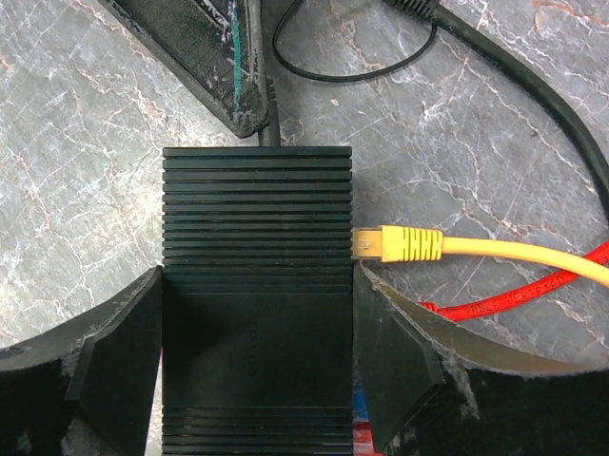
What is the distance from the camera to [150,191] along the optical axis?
18.2cm

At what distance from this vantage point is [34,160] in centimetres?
18.6

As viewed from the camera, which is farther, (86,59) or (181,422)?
(86,59)

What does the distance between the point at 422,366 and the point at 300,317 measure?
0.199ft

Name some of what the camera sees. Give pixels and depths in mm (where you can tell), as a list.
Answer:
- yellow plug (398, 244): 150 mm
- thin black cable (270, 123)
- black ribbed switch (257, 204): 137 mm

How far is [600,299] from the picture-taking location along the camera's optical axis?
0.168m

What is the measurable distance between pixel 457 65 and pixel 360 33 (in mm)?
43

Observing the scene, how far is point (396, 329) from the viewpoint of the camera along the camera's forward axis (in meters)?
0.100

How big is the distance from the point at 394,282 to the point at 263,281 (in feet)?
0.201

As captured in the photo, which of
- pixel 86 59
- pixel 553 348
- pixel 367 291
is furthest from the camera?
pixel 86 59

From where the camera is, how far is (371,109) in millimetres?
178

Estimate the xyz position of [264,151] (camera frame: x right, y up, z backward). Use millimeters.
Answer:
(-14, 25, -137)

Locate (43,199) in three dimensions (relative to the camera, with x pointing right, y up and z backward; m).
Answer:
(-0.125, 0.013, -0.185)

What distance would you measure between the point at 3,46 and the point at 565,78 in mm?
258

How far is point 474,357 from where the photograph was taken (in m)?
0.075

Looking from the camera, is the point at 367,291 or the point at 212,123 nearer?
the point at 367,291

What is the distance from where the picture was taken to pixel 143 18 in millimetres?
128

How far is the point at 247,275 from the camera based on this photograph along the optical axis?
139mm
